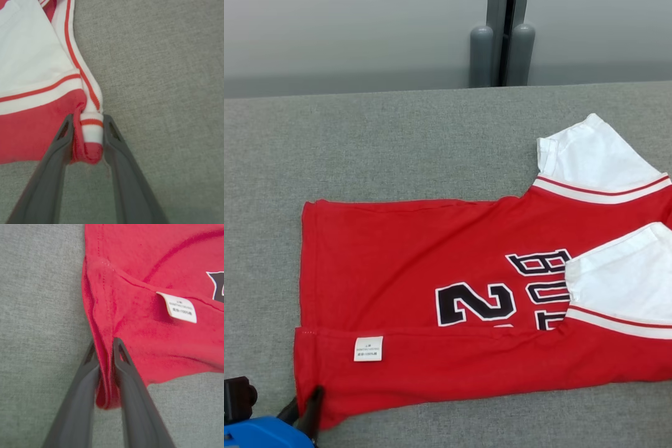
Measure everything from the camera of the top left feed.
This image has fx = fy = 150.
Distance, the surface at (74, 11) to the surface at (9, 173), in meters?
It's about 0.165 m.
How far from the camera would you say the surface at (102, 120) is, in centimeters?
Its depth is about 9.7 cm.
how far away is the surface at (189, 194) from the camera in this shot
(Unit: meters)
Looks like 0.116 m.
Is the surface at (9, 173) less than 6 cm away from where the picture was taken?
no
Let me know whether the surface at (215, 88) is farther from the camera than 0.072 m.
yes
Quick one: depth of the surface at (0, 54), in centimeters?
12.7 cm or so.
